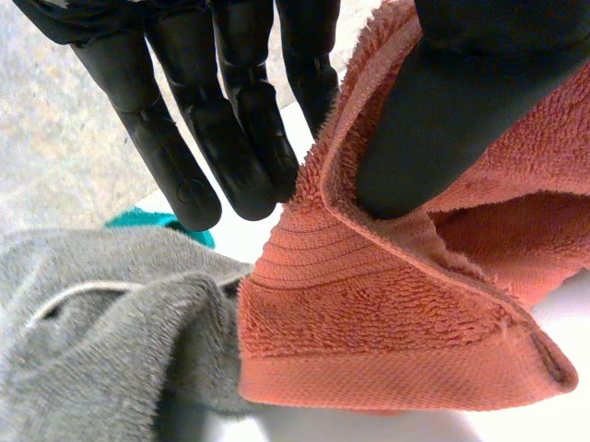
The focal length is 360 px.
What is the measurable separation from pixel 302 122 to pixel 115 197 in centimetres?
35.2

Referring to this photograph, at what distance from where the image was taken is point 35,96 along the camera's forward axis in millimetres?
543

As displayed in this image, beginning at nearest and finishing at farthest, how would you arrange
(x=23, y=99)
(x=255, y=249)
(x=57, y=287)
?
(x=57, y=287) → (x=255, y=249) → (x=23, y=99)

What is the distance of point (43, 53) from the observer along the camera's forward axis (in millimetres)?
531

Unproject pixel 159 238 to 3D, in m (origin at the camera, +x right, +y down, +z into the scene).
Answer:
(-0.105, 0.011, 0.277)

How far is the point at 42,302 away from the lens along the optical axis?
21.3cm

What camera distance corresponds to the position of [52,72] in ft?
1.776

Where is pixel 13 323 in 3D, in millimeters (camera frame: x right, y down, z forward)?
(-169, 60, 214)

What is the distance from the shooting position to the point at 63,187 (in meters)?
0.596

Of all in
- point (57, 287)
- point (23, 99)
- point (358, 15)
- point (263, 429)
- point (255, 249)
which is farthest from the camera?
point (358, 15)

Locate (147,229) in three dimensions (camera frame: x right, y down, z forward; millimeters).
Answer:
(-119, 5, 292)

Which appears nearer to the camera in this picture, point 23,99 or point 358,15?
point 23,99

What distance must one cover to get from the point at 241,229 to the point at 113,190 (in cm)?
38.4

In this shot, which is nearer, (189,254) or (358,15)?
(189,254)

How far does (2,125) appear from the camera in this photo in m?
0.537

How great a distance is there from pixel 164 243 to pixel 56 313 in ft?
0.278

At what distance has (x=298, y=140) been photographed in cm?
51.4

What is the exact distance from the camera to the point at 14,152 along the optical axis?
0.554 m

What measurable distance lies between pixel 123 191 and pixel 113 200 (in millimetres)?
23

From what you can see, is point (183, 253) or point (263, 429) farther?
point (183, 253)

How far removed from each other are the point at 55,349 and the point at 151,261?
8.2 cm

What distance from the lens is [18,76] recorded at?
52.8cm

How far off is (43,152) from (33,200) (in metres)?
0.081
